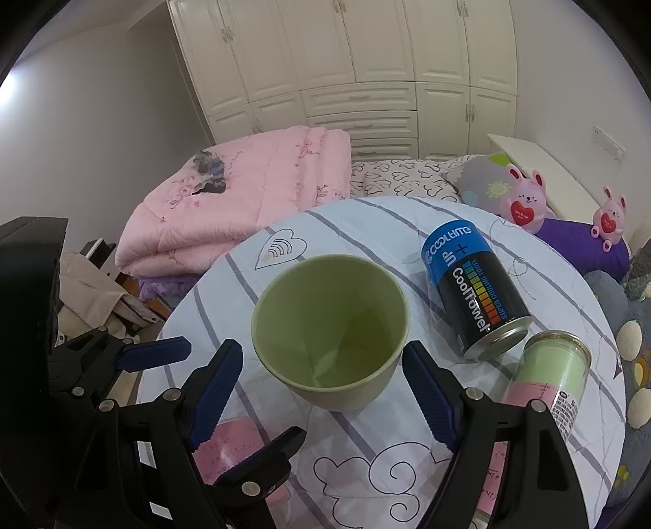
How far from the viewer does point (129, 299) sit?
599mm

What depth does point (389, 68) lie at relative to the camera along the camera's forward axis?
1.152m

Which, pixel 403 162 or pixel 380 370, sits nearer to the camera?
pixel 380 370

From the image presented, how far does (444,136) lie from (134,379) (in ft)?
7.077

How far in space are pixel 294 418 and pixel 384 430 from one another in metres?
0.071

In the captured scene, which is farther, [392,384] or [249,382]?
[249,382]

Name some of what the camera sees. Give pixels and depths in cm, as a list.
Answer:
- pale green cup [330, 326]: 17.7 cm
- round table [407, 468]: 13.5 cm

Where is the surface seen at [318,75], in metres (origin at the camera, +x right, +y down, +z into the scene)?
(-0.015, -1.364, 1.275)

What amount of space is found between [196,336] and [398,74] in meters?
1.797

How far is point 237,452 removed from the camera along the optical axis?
13.0 cm

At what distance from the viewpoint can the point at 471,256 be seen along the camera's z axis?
0.563 feet

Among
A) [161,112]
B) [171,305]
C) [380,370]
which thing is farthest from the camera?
[161,112]

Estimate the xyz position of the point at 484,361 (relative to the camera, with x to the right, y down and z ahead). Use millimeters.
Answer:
(135, 67, 167)

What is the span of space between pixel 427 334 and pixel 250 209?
2.194 feet

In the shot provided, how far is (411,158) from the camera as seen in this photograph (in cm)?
164.3

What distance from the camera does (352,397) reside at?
0.110 m

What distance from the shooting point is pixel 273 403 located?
0.188m

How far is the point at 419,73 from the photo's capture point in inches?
44.52
